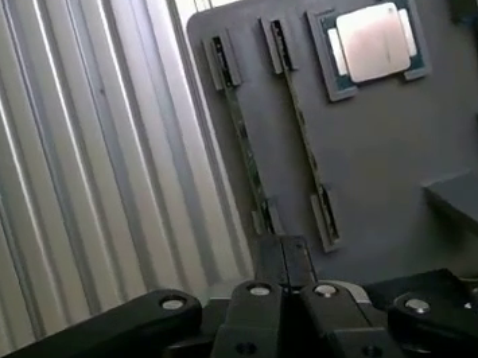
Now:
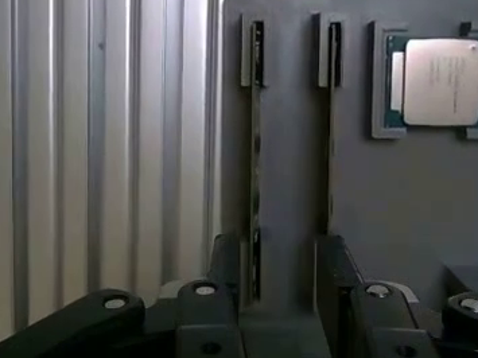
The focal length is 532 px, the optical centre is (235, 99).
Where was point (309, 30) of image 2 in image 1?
[258, 32]
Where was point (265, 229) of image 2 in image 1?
[271, 198]
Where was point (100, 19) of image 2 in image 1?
[94, 71]
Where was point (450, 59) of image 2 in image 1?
[374, 23]
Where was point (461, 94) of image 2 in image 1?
[391, 47]
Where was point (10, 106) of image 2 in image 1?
[44, 160]
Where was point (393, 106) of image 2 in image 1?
[341, 72]
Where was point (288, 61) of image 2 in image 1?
[250, 60]
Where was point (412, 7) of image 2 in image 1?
out of view
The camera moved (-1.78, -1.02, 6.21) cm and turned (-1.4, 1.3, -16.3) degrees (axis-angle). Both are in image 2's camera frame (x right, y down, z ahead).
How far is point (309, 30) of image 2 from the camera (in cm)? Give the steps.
In image 1: (258, 32)
Lens distortion: small
With the camera's turn undone = (258, 32) rotated by (1.4, -1.3, 16.3) degrees = (266, 26)
Parallax in x = 266 - 309 = -43 px
Pixels from centre = 266 - 235 = 31 px
Depth = (focal length * move right - pixels from centre * move ahead) / parallax = (532 * (-1.78) - 31 * 6.21) / (-43) = (-946.96 - 192.51) / (-43) = -1139.47 / (-43) = 26.5 cm
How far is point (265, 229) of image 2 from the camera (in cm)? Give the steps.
In image 1: (271, 198)
Lens distortion: small
With the camera's turn undone = (271, 198) rotated by (1.4, -1.3, 16.3) degrees = (232, 189)
Parallax in y = 189 - 229 = -40 px
Pixels from centre = 189 - 99 = 90 px
Depth = (focal length * move down - pixels from centre * move ahead) / parallax = (532 * (-1.02) - 90 * 6.21) / (-40) = (-542.64 - 558.9) / (-40) = -1101.54 / (-40) = 27.5 cm
